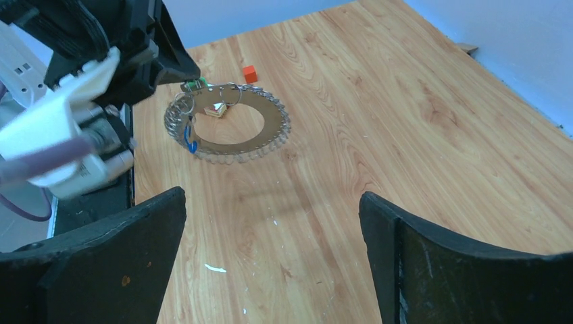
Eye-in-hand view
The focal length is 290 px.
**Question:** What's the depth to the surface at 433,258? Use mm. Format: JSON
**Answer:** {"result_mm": 74}

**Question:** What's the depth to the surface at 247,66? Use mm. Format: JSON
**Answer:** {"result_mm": 660}

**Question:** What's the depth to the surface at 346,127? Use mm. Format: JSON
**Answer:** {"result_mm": 529}

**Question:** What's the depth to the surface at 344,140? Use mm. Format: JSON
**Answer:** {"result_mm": 512}

